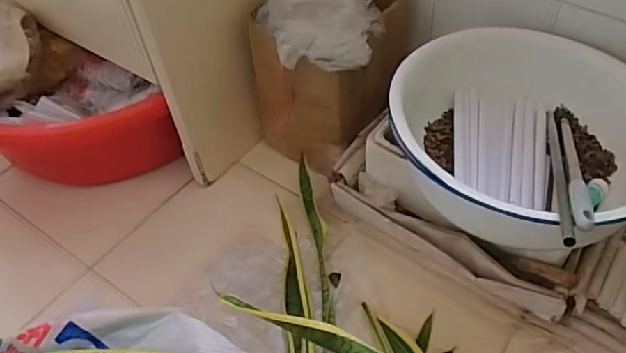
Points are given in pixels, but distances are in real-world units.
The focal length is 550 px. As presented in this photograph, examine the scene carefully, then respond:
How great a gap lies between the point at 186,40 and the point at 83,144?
0.252m

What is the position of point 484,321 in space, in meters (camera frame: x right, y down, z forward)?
(0.255, 0.215, 0.804)

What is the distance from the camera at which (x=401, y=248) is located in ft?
2.845

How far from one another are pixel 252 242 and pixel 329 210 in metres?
0.141

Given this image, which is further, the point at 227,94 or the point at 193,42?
the point at 227,94

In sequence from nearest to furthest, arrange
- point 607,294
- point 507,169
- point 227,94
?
point 507,169
point 607,294
point 227,94

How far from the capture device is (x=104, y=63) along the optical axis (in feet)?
3.046

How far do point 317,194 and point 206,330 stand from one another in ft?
1.097

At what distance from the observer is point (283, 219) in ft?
3.050

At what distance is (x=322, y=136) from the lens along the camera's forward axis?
0.933m

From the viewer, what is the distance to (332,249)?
2.974 feet

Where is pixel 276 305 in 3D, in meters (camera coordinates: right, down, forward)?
(-0.053, 0.188, 0.819)

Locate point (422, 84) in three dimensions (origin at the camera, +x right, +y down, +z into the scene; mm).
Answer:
(159, -133, 787)

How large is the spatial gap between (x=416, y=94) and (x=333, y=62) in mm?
128

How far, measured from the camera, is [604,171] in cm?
71.9

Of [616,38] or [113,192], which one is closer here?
[616,38]

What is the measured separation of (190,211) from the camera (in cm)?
96.6

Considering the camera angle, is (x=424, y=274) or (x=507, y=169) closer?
(x=507, y=169)

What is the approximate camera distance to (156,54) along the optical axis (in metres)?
0.791

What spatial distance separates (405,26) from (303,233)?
39.2 centimetres

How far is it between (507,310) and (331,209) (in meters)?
0.330

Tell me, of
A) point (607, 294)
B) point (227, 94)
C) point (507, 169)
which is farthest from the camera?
point (227, 94)

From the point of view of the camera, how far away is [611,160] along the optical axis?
2.382 feet
